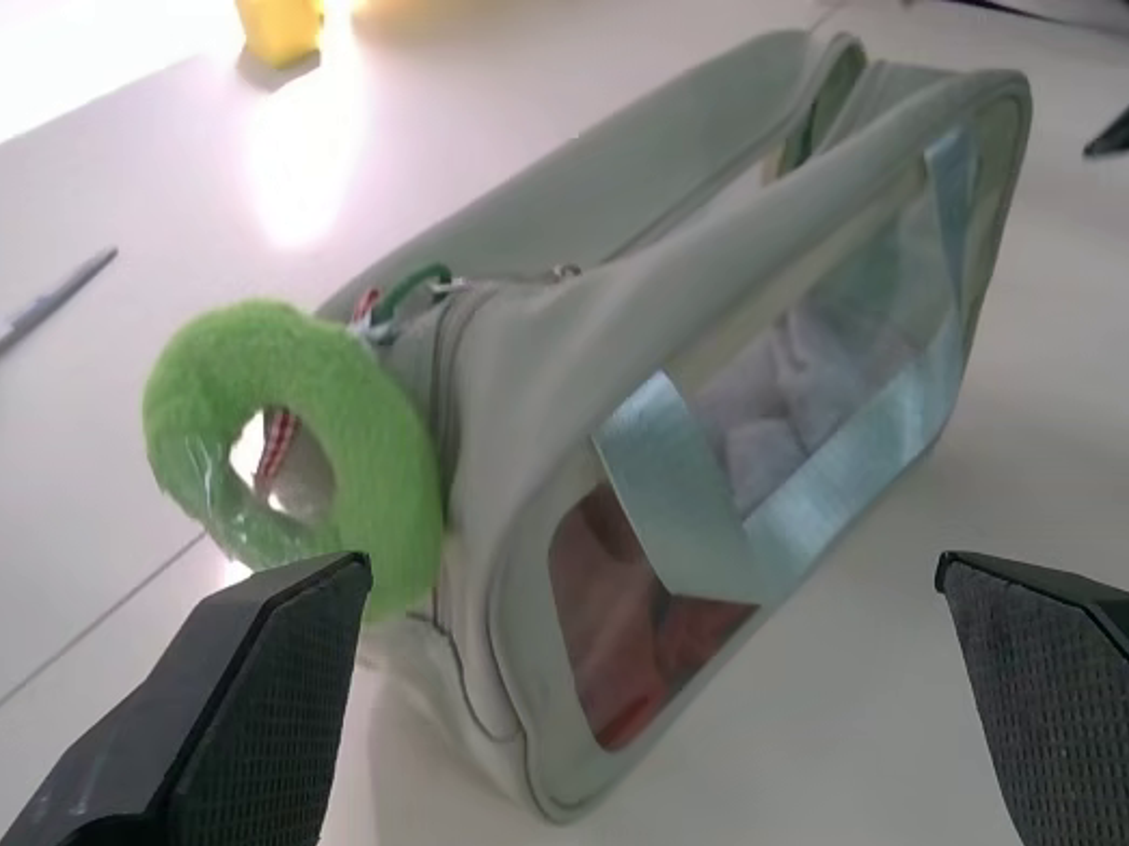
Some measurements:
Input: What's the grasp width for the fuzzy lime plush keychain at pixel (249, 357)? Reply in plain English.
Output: The fuzzy lime plush keychain at pixel (249, 357) measures 7.5 centimetres across.
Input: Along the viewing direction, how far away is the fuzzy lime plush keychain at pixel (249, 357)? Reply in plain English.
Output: Looking through the camera, the fuzzy lime plush keychain at pixel (249, 357) is about 17.4 centimetres away.
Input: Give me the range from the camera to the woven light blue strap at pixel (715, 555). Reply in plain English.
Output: The woven light blue strap at pixel (715, 555) is at a depth of 21.7 centimetres.
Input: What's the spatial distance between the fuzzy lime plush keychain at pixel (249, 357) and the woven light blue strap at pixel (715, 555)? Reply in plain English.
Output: A string stretched from the fuzzy lime plush keychain at pixel (249, 357) to the woven light blue strap at pixel (715, 555) would measure 11.9 centimetres.
